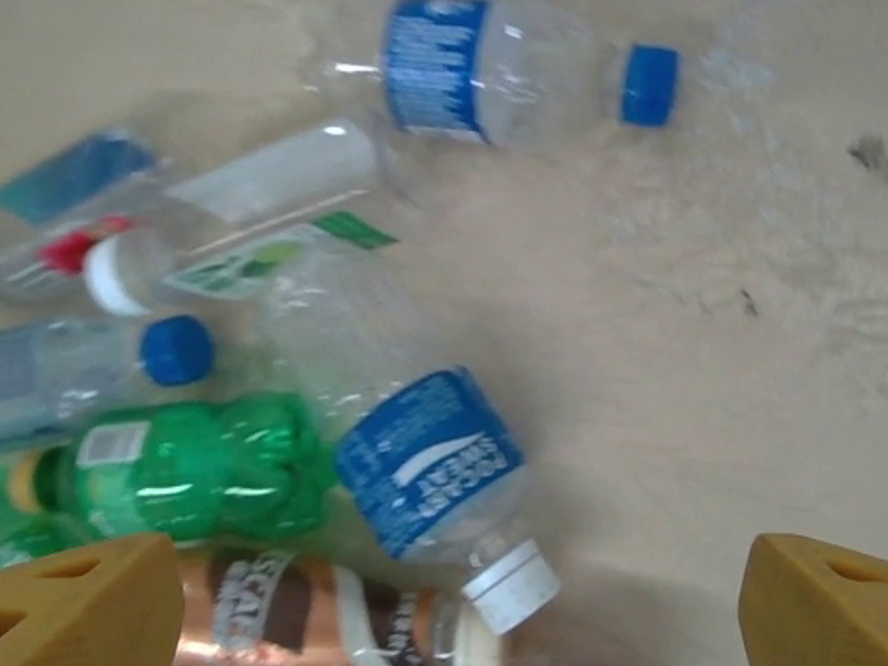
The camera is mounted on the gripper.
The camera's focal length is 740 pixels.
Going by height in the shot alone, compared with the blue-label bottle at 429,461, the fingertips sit lower.
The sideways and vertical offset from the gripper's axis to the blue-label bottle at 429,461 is 0.5 inches to the left and 3.6 inches down.
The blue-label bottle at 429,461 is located 6.5 inches from the end effector's fingertips.
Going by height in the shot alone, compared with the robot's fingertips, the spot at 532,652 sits lower.
